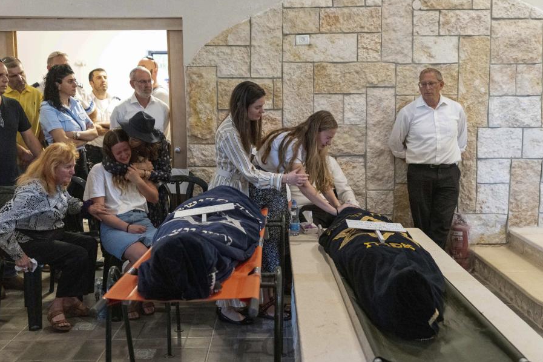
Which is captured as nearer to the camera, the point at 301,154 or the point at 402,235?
the point at 402,235

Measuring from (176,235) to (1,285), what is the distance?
6.45ft

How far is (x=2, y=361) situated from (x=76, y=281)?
57cm

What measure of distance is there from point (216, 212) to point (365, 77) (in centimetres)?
229

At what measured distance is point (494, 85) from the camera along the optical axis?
14.9 feet

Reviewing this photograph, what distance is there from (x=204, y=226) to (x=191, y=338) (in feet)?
3.37

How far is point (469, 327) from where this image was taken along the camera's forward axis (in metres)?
2.13

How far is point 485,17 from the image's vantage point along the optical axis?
4.48 meters

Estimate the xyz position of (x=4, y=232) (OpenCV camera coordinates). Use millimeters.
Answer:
(-1444, 280, 3097)

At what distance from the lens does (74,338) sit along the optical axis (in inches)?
125

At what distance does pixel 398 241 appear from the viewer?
2.60 metres

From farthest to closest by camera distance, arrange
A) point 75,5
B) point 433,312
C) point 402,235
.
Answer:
point 75,5
point 402,235
point 433,312

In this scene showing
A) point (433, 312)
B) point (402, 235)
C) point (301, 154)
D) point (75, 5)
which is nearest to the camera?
point (433, 312)

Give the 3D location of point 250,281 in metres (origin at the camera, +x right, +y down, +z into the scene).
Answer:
(-0.08, 0.39, 2.22)

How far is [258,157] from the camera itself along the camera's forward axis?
365 cm

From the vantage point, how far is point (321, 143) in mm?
3619

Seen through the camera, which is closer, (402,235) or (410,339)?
(410,339)

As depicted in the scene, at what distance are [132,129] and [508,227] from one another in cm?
310

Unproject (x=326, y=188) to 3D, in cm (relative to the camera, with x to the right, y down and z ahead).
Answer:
(36, 5, 372)

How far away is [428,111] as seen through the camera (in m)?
4.38

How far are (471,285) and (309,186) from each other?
45.1 inches

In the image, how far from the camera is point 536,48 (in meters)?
4.51

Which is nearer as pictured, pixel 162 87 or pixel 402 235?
pixel 402 235
